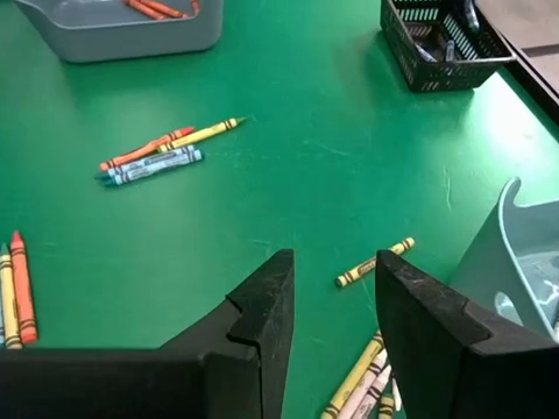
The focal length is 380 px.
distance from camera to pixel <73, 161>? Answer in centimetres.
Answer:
35.7
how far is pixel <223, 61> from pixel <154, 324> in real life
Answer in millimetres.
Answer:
296
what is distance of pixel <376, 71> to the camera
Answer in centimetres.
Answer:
44.0
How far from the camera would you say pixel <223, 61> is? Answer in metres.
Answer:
0.436
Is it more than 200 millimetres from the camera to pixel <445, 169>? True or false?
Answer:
True.
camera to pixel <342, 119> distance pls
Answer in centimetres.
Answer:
39.9
